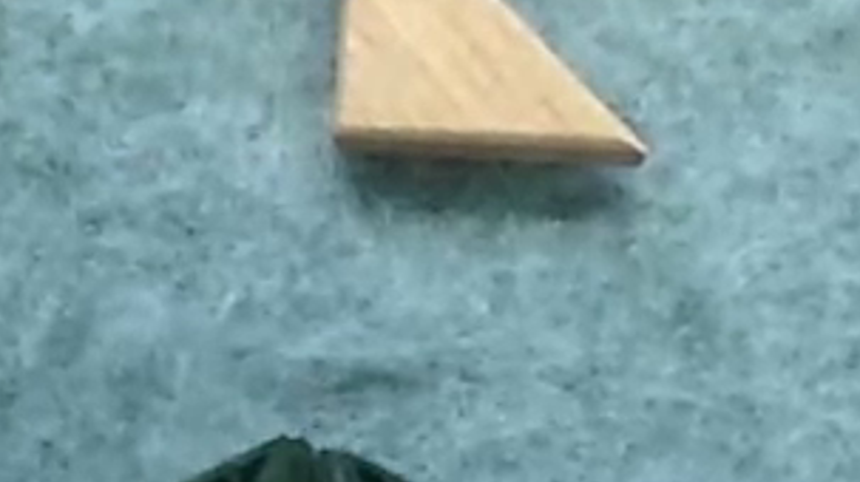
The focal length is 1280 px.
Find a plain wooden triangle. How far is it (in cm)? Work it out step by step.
Position in the image: (441, 66)
Endpoints: (353, 150), (505, 4)
Size in the image = sqrt((505 - 353)^2 + (150 - 4)^2) = 211 px
True size: about 2.4 cm
Distance from the camera = focal length * true size / size in the image = 1280 * 2.4 / 211 = 14.6 cm
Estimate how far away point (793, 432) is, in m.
0.145
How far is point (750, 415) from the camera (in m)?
0.145
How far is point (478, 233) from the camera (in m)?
0.150
